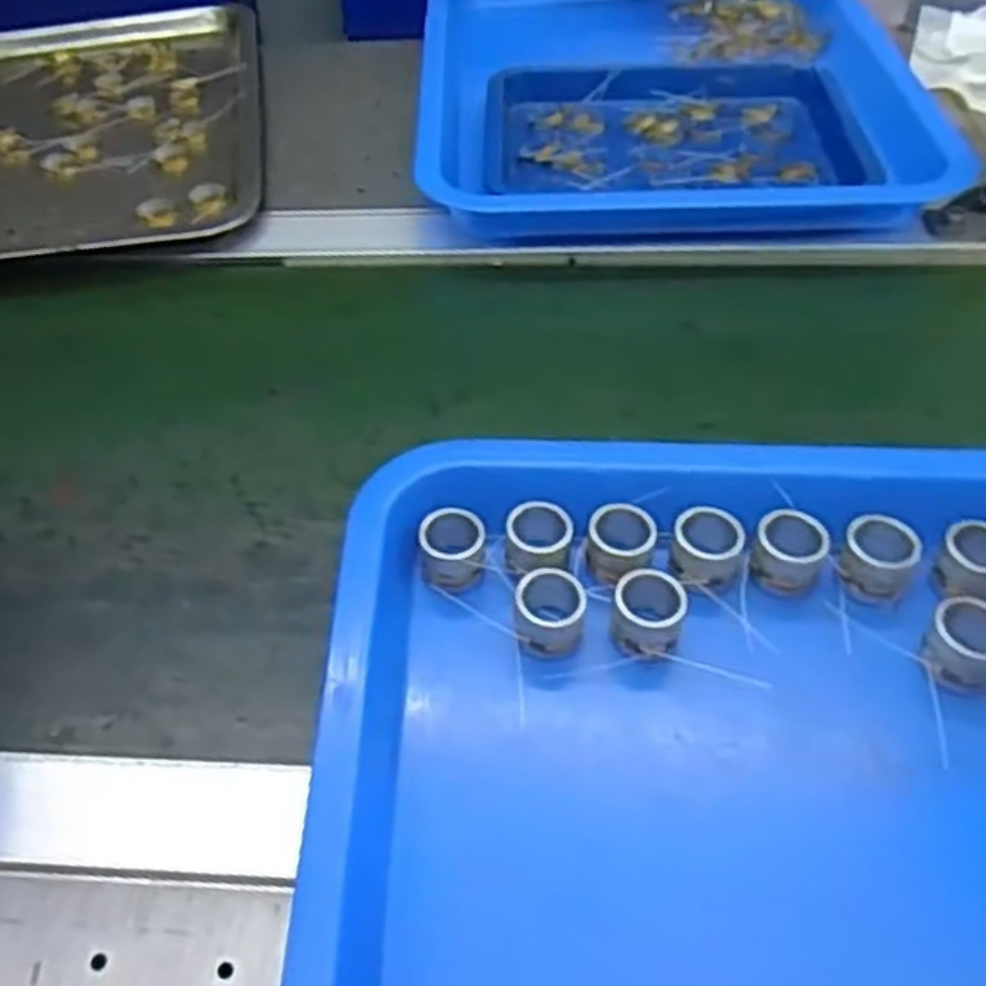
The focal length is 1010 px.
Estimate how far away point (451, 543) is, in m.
0.38
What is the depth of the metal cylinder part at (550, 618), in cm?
36.9
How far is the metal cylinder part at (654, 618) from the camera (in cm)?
36.5
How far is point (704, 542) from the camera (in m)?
0.37
